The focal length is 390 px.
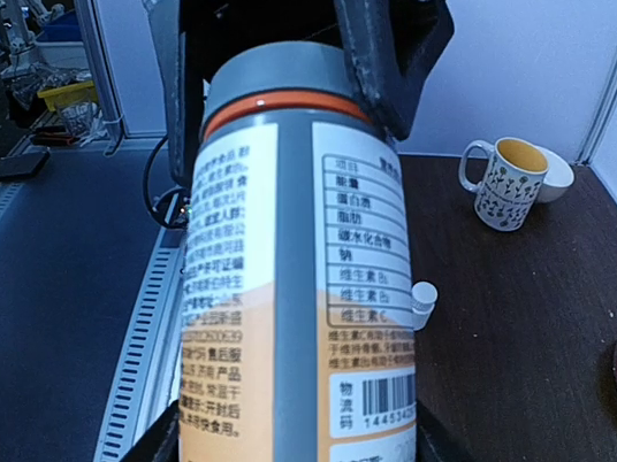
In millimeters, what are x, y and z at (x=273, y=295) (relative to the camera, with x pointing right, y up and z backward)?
(-6, -11, -64)

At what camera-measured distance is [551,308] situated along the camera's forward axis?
1.497ft

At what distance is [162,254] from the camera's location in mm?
508

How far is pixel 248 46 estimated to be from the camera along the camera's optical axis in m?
0.144

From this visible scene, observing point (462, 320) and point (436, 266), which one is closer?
point (462, 320)

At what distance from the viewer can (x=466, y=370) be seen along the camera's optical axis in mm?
403

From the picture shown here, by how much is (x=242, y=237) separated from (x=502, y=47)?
2.349 feet

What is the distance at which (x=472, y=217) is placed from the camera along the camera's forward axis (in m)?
0.576

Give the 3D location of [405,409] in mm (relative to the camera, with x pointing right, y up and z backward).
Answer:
(19, -35, -69)

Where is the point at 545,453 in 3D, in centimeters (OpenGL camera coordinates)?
(25.9, -24.4, -32.5)

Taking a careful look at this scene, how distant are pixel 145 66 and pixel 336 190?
2.228ft

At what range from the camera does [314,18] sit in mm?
137

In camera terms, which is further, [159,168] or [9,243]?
[159,168]

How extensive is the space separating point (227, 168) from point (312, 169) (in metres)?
0.017

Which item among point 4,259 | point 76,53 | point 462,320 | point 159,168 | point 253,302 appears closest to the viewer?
point 253,302

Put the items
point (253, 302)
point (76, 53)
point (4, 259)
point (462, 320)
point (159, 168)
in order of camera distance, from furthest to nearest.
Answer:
point (76, 53) → point (159, 168) → point (4, 259) → point (462, 320) → point (253, 302)

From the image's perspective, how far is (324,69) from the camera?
79 mm

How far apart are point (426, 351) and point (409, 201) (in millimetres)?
256

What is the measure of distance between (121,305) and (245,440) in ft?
1.490

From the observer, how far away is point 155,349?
1.343 feet

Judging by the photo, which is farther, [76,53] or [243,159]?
[76,53]

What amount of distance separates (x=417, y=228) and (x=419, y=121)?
0.259m

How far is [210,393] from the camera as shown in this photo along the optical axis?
0.063 metres
